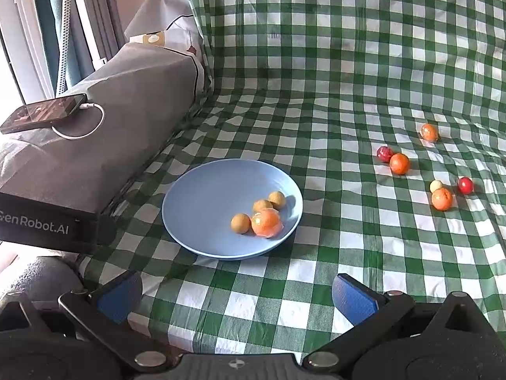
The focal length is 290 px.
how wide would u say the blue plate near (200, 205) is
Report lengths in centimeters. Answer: 19.3
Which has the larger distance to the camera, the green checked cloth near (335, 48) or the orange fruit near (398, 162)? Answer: green checked cloth
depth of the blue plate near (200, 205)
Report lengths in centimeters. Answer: 42.8
